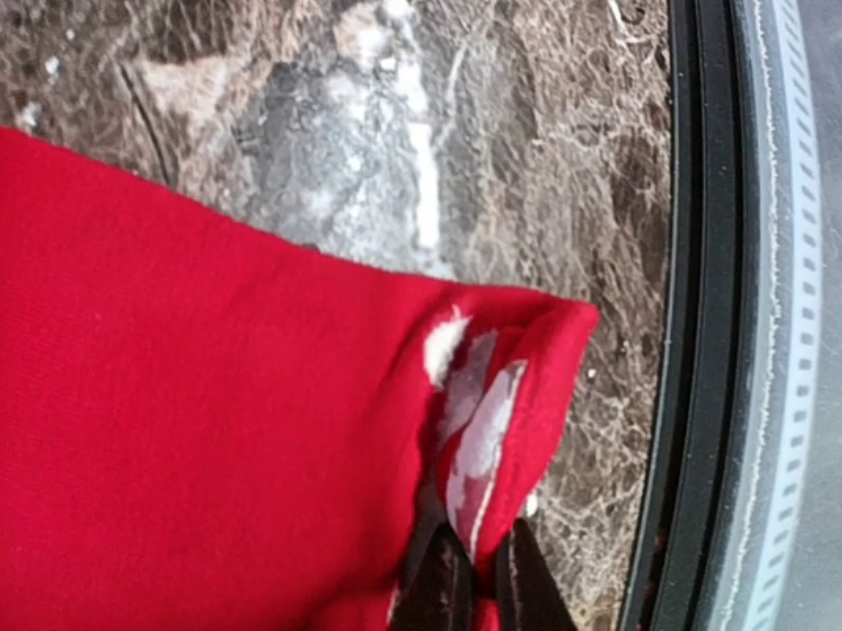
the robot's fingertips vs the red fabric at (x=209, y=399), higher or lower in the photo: Lower
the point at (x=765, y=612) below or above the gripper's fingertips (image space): Below
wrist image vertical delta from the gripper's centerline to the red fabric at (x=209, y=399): Up: 3.6 cm
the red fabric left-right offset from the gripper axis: Left: 4.1 cm
